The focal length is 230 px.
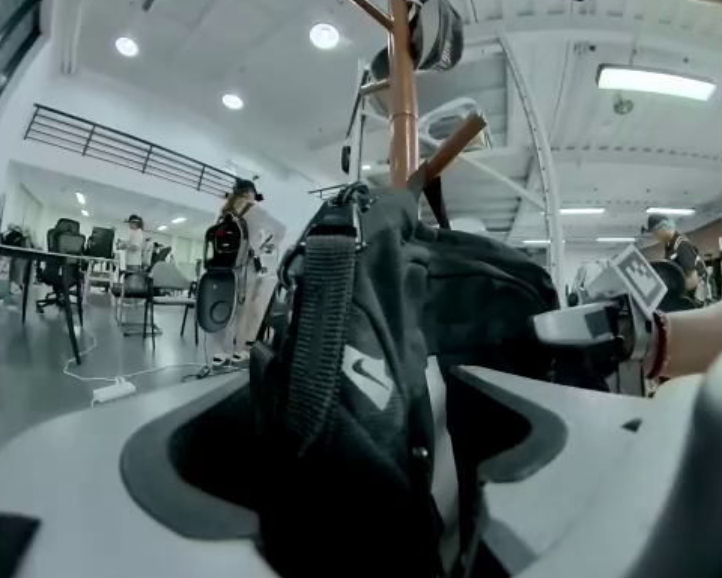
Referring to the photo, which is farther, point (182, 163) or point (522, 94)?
point (182, 163)

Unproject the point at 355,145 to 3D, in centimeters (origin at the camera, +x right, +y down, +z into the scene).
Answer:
(-1.5, -49.9, 69.5)

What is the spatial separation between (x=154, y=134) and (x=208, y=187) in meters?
1.806

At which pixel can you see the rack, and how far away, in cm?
(399, 76), 20.3 cm

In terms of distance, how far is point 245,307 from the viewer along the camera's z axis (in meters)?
1.671

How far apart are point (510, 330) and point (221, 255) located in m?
1.697

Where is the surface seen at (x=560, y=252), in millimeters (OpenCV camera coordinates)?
(460, -72, 426)

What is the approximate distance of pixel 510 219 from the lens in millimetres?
1049

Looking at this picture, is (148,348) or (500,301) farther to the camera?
(148,348)

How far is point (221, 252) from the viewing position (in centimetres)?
143.2

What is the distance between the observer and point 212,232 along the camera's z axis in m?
1.425

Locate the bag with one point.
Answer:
(363, 380)

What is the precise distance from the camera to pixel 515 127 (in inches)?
31.16

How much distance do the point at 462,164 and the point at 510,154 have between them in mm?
145

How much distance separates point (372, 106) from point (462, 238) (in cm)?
97.2

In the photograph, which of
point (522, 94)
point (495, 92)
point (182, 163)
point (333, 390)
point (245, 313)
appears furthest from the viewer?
point (182, 163)

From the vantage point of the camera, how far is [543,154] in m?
0.428

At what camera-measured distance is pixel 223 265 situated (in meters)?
1.433

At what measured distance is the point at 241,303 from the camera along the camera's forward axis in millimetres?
1618
